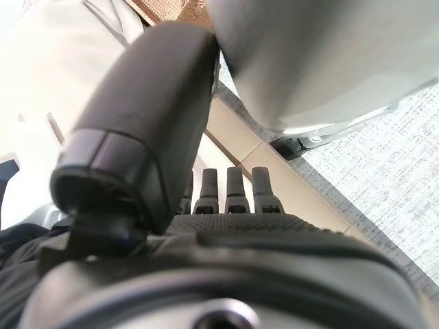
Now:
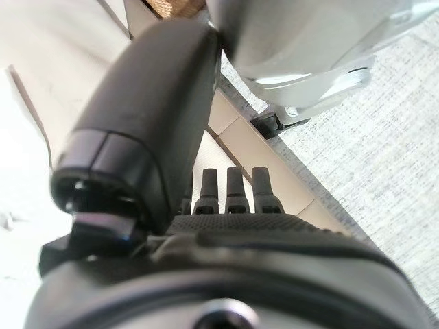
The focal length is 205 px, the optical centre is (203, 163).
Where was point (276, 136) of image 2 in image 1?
[299, 156]
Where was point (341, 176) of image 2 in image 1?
[374, 196]
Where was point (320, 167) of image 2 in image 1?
[350, 187]
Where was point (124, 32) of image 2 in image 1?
hidden
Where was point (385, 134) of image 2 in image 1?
[419, 149]
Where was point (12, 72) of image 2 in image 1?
[50, 120]
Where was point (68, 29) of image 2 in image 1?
[97, 74]
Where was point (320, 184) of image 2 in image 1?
[352, 205]
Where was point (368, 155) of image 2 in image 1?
[402, 173]
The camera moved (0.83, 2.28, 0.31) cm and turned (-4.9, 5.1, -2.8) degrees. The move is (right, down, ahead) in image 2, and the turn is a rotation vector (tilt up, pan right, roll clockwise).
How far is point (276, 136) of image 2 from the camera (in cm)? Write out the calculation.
In image 1: (299, 156)
Lens distortion: small
Without the rotation = (299, 156) rotated by (4.9, -5.1, 2.8) degrees = (279, 143)
Parallax in y = 143 - 136 = 7 px, too small to triangulate
Depth by eye ≈ 62.1 cm
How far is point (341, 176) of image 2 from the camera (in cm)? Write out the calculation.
In image 1: (374, 196)
Lens distortion: small
Without the rotation = (374, 196) rotated by (4.9, -5.1, 2.8) degrees = (342, 184)
Parallax in y = 184 - 176 = 8 px, too small to triangulate
Depth by eye ≈ 59.6 cm
